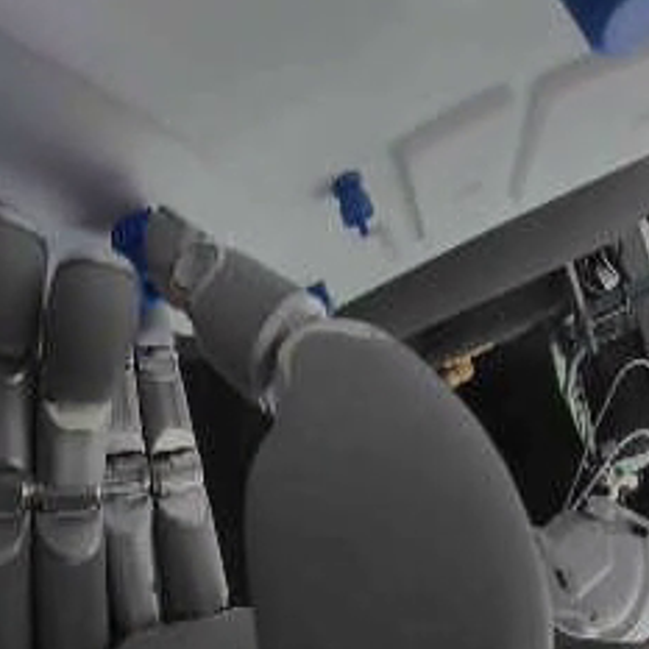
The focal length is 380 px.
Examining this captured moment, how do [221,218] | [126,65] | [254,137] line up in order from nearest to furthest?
[126,65] → [254,137] → [221,218]

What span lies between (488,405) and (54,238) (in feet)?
9.746

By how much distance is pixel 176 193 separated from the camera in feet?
0.402

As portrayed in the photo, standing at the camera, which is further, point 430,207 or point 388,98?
point 430,207

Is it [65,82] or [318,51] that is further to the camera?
[318,51]

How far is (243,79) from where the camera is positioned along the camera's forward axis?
0.088 m

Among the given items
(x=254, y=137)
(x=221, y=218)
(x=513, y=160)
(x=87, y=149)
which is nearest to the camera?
(x=87, y=149)

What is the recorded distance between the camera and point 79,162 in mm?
89

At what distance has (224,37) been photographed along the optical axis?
75mm

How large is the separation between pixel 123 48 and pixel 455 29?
9.1cm

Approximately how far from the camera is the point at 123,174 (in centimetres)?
10.2

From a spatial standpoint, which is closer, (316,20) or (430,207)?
(316,20)

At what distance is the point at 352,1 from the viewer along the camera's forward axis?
81 millimetres

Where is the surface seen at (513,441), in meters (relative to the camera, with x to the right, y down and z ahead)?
(1.430, 0.631, 2.615)

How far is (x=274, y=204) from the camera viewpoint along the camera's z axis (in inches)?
6.10

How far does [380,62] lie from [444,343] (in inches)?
53.03

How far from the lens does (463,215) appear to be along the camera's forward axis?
0.229m

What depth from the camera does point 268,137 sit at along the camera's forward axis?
11.8 centimetres

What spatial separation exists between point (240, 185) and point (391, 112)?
5.8cm

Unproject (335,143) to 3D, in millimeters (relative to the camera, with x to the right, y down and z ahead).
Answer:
(6, -53, 135)

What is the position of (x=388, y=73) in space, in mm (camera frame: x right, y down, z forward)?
(22, -62, 110)

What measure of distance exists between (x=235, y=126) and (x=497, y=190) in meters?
0.172

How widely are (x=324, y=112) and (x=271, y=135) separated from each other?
1.8 cm
